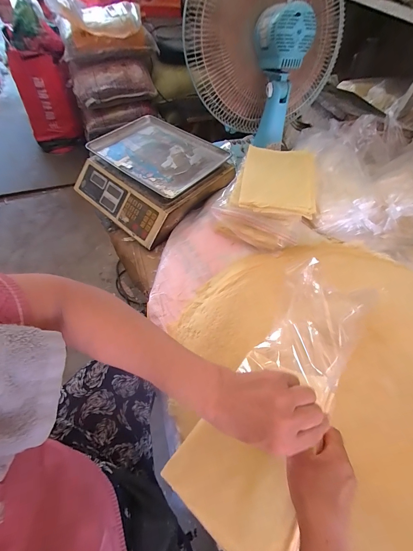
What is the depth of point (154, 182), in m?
0.683
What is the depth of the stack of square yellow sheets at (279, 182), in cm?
60.6
